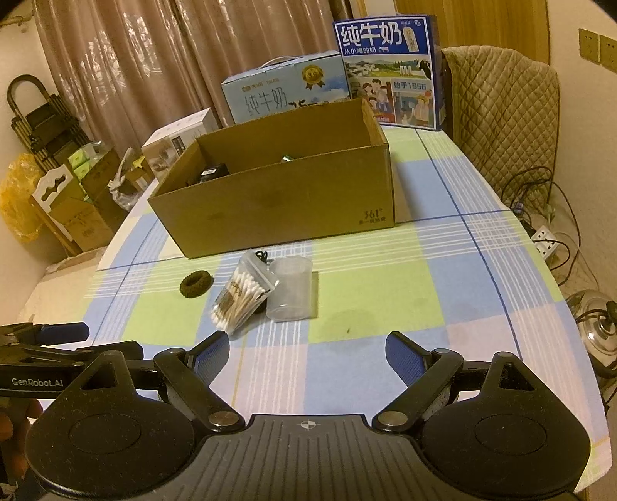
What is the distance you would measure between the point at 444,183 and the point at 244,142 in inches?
14.78

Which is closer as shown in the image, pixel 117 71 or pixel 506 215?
pixel 506 215

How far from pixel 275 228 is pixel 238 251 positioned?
8.0 centimetres

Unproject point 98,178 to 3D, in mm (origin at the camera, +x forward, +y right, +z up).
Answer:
(1052, -984, 413)

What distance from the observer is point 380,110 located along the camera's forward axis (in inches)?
24.07

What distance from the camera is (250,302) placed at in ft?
1.03

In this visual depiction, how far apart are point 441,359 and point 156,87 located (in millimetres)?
1819

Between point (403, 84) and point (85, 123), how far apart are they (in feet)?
6.63

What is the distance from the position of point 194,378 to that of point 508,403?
3.35 inches

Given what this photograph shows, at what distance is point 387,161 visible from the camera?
0.32m

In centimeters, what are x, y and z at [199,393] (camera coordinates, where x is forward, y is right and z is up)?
(6.6, -2.8, -3.3)

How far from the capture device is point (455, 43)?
0.51 meters

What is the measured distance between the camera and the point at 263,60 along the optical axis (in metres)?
1.22

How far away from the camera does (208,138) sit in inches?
19.87

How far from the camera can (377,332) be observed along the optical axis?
295mm

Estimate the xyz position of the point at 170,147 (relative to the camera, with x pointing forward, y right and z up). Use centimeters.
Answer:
(61.5, -34.1, 29.6)

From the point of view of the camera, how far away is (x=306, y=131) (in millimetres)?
496

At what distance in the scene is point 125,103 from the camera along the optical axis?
128.4 centimetres

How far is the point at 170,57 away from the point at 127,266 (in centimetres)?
137.9

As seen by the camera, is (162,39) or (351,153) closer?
(351,153)

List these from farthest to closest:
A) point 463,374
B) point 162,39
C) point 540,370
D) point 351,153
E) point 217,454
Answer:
1. point 162,39
2. point 351,153
3. point 540,370
4. point 463,374
5. point 217,454

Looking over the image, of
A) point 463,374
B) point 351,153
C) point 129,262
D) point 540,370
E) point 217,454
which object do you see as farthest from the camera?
point 129,262

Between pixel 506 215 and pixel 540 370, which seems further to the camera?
pixel 506 215
